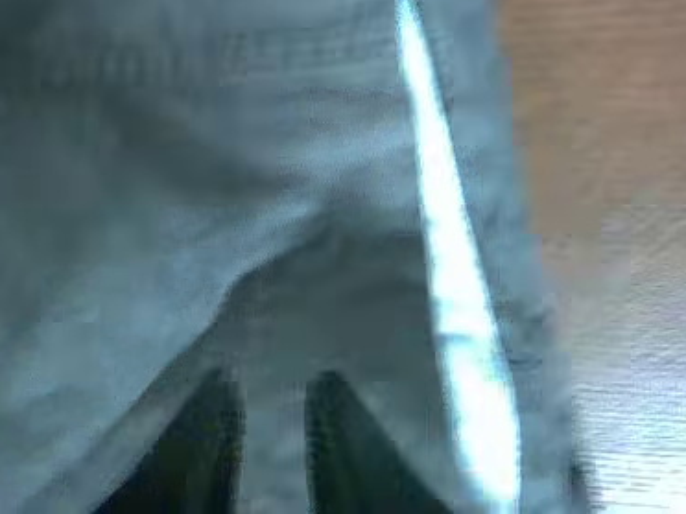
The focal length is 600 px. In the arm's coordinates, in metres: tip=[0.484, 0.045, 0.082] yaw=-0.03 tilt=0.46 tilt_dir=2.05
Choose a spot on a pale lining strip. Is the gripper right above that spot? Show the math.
Pale lining strip: at (452, 275)
Where the gripper would land: (343, 284)
Offset right in the picture ≈ 0.033 m
Offset up in the picture ≈ 0.005 m
Picture right, in the arm's axes = (cos(yaw), sin(yaw)) = (cos(-0.03), sin(-0.03)) = (1.000, -0.030)
Picture up, in the arm's axes = (-sin(yaw), cos(yaw)) = (0.030, 1.000)
Move = offset right × picture right + offset up × picture up = 0.033 × (1.000, -0.030) + 0.005 × (0.030, 1.000) = (0.033, 0.004) m
Goal = tip + move = (0.484, 0.045) + (0.033, 0.004) = (0.517, 0.049) m
Length of the move = √(0.033² + 0.004²) = 0.033 m
Lined up (within 0.02 m)? 0.033 ≥ 0.02, so no
